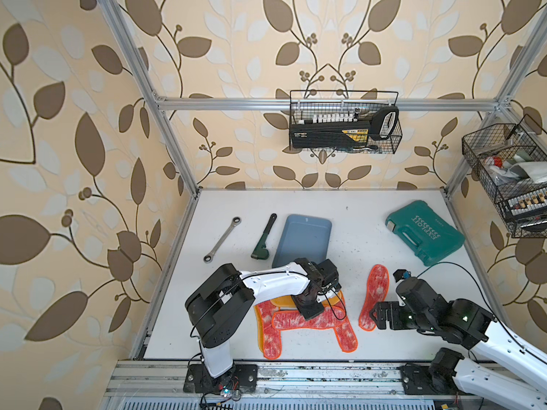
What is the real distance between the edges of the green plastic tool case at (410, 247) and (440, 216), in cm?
17.6
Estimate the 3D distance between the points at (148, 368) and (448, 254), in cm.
104.1
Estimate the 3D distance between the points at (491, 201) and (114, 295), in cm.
112.3
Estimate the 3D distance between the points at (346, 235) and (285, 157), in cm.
40.9
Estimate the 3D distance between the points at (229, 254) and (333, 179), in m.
0.557
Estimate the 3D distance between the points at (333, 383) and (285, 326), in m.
0.205
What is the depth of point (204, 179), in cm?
123.8
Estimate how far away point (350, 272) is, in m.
0.977
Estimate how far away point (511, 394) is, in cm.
54.3
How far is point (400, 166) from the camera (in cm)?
115.9
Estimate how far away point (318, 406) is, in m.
0.719
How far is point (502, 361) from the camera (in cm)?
48.0
